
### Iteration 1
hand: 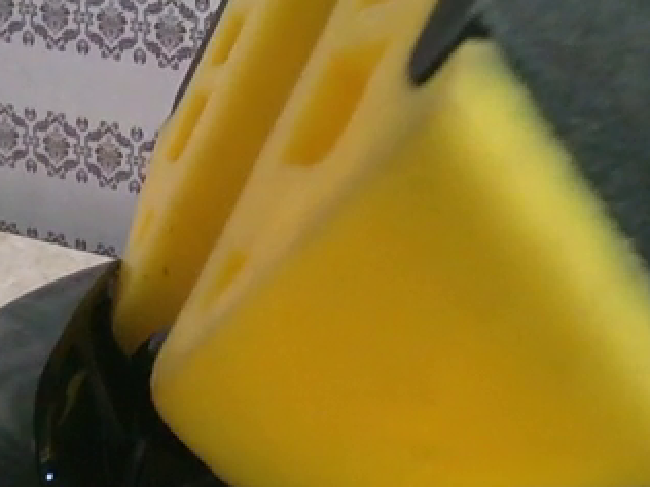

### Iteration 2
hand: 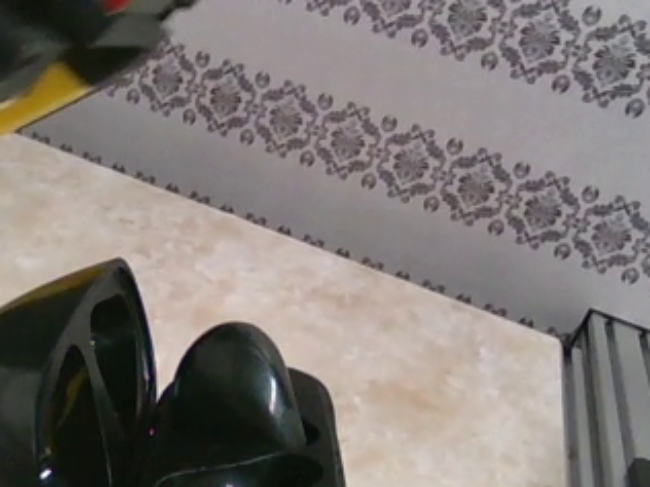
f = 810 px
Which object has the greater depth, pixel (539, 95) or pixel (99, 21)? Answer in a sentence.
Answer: Pixel (539, 95) is deeper.
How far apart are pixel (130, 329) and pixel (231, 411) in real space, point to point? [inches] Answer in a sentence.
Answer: It comes to 0.7 inches.
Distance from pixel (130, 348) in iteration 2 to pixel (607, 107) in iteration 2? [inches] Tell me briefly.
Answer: 25.4 inches or so.
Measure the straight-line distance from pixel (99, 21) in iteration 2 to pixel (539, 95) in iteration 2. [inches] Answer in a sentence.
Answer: I get 22.1 inches.
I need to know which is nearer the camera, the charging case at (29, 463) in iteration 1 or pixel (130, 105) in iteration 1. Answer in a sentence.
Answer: The charging case at (29, 463) in iteration 1 is the nearer one.
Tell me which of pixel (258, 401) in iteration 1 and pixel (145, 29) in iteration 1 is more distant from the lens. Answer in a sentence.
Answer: Pixel (145, 29) in iteration 1 sits farther back.
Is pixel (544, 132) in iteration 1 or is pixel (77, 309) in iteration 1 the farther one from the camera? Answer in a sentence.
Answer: Pixel (77, 309) in iteration 1 sits farther back.
